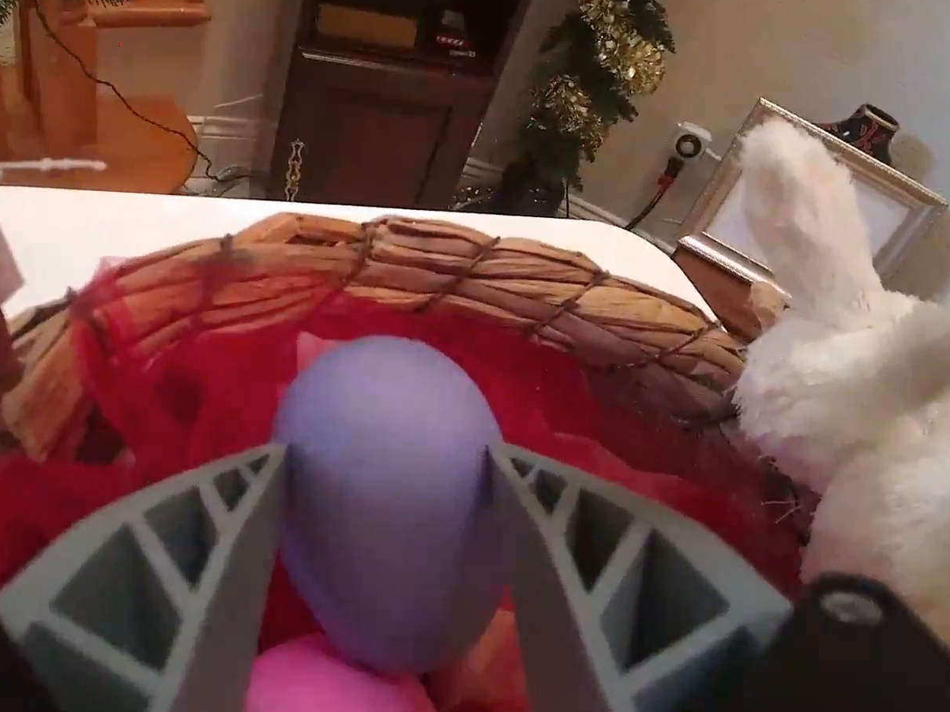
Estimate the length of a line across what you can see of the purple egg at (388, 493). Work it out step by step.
Real size ≈ 5.5 cm
Endpoints: (383, 337), (395, 672)
Apparent size = sqrt((395 - 383)^2 + (672 - 337)^2) = 335 px
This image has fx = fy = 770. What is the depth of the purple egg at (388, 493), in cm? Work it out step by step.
Depth = focal length * real size / apparent size = 770 * 5.5 / 335 = 12.6 cm
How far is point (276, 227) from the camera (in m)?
0.194
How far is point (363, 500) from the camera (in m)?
0.114
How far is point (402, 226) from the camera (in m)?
0.205
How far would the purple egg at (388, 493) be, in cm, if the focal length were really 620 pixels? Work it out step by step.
Depth = focal length * real size / apparent size = 620 * 5.5 / 335 = 10.2 cm
